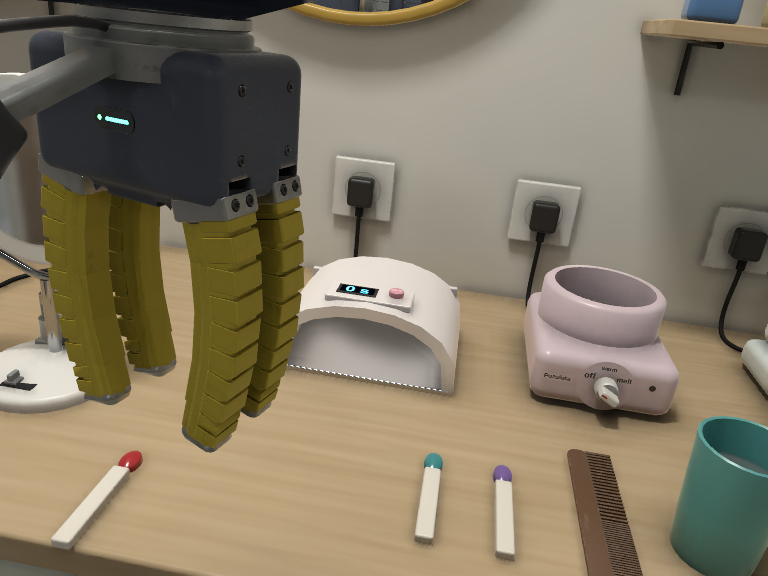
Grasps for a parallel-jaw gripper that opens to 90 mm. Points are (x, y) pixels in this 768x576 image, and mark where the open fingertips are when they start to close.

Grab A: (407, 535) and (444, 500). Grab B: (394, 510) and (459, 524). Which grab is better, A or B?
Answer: B

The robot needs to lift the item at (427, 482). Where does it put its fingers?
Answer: [[407, 493], [451, 501]]

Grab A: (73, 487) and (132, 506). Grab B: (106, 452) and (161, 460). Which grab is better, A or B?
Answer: A

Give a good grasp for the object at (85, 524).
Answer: [[79, 492], [124, 501]]

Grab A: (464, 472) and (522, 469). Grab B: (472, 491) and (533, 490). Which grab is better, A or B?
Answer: B

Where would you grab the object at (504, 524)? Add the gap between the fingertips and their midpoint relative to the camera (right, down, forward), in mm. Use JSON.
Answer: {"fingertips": [[480, 506], [525, 514]], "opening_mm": 36, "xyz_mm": [95, 178, 502]}

